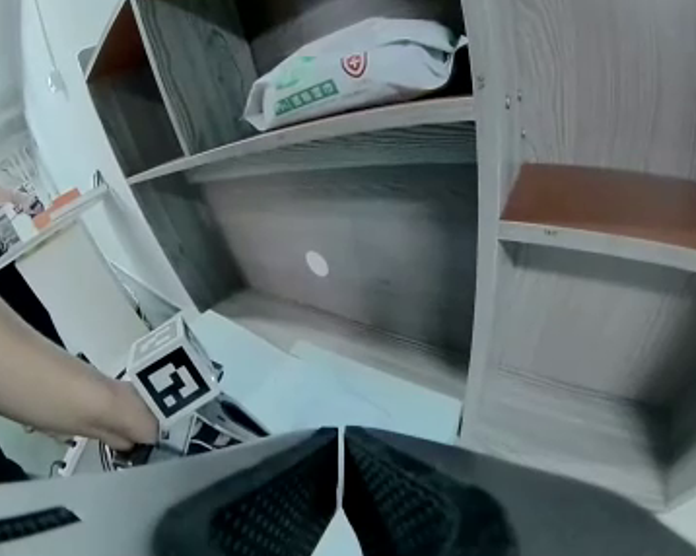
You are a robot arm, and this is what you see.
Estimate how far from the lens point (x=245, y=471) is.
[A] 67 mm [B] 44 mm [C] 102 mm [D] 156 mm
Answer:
A
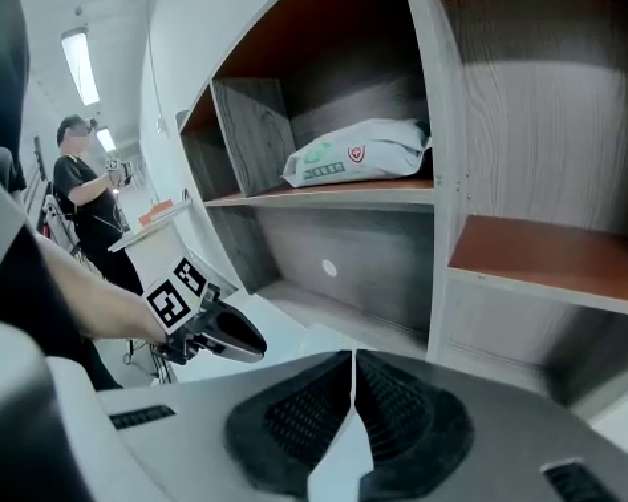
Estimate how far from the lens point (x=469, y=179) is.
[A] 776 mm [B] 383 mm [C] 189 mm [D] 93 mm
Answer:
C
